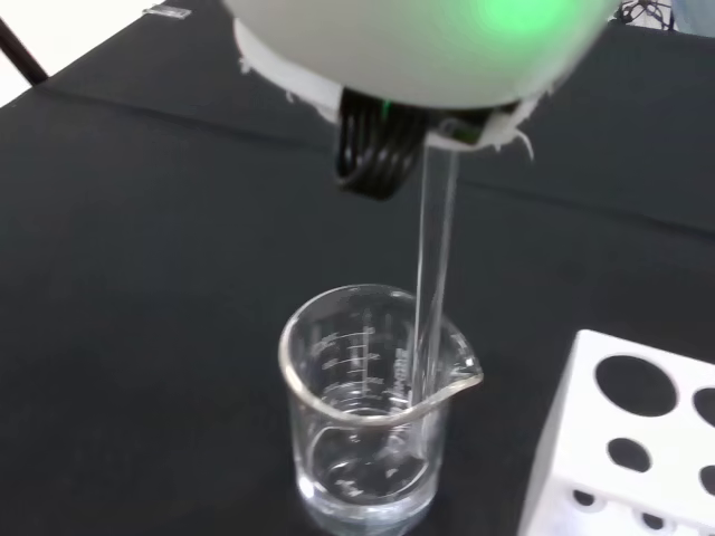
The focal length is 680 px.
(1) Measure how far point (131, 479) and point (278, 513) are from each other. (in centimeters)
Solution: 7.1 centimeters
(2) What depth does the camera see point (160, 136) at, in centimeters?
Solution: 53.0 centimeters
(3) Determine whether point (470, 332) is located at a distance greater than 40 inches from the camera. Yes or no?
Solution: No
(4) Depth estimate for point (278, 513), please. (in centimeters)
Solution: 30.6 centimeters
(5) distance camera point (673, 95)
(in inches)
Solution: 23.5 inches
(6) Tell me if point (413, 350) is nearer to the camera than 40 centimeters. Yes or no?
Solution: Yes
